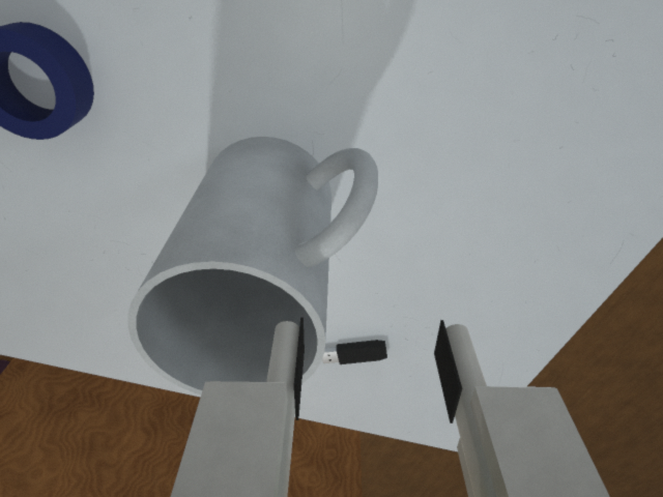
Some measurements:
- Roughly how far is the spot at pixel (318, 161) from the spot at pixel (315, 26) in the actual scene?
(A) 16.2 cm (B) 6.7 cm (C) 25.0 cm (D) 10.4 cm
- B
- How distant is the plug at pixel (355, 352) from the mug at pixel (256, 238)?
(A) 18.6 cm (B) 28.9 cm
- A
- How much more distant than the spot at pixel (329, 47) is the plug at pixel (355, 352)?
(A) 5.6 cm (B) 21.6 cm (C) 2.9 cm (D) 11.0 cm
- D
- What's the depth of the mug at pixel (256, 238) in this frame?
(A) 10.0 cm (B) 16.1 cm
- B
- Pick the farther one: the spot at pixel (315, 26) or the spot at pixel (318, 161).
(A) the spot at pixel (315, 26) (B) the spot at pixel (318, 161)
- B
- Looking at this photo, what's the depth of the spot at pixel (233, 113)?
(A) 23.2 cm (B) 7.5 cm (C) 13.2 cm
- A
